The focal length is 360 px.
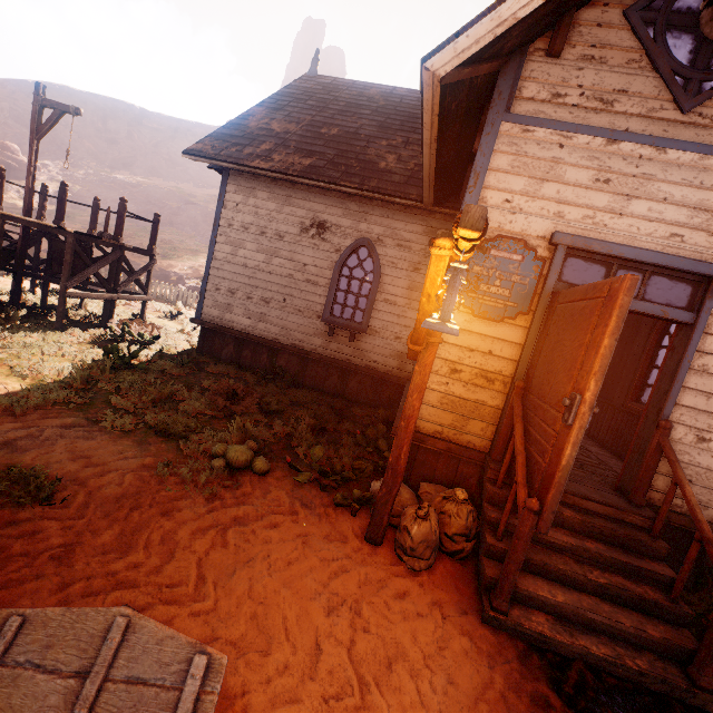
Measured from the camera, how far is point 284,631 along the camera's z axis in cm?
258

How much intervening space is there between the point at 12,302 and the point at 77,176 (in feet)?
168

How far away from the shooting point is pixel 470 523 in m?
3.83

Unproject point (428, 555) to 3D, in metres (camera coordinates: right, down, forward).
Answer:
(0.72, 1.98, 3.55)

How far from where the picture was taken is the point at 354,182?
8172 millimetres

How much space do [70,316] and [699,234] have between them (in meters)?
13.5

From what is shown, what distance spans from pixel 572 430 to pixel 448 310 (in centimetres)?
173

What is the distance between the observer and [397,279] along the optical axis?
857 centimetres

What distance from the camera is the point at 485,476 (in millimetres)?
4422

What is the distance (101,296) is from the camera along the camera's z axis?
934 centimetres

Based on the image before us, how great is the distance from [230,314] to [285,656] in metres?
8.26

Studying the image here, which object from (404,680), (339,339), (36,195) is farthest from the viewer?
(36,195)

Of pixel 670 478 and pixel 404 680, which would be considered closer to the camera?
pixel 404 680

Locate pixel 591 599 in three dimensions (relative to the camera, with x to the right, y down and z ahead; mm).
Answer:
(2188, 2271, 3326)

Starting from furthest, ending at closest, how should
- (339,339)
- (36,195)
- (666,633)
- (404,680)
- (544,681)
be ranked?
(36,195)
(339,339)
(666,633)
(544,681)
(404,680)

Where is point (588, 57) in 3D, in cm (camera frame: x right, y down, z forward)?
(266, -343, 409)

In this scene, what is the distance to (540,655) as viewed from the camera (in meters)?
2.96

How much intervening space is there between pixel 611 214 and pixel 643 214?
0.32 metres

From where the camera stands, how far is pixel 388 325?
343 inches

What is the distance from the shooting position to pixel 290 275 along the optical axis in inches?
356

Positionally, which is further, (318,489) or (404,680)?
(318,489)

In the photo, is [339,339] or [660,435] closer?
[660,435]

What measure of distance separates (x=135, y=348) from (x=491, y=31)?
350 inches
